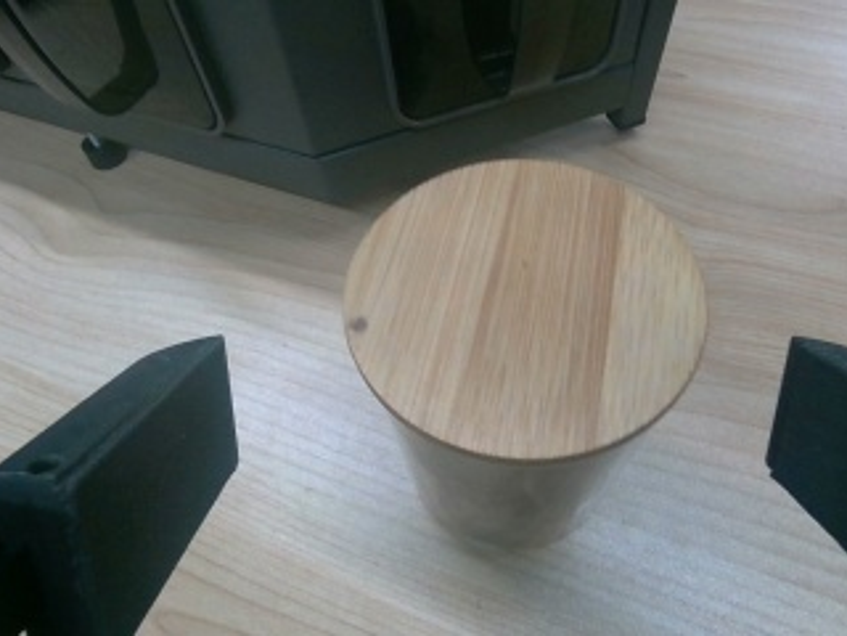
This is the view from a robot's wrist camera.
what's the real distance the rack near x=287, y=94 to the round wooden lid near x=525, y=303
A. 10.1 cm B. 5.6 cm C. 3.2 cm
A. 10.1 cm

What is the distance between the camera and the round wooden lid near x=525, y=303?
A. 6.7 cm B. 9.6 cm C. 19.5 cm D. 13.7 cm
B. 9.6 cm

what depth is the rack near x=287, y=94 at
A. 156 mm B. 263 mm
A. 156 mm

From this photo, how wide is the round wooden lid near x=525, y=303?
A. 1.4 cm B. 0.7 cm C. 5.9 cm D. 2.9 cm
C. 5.9 cm

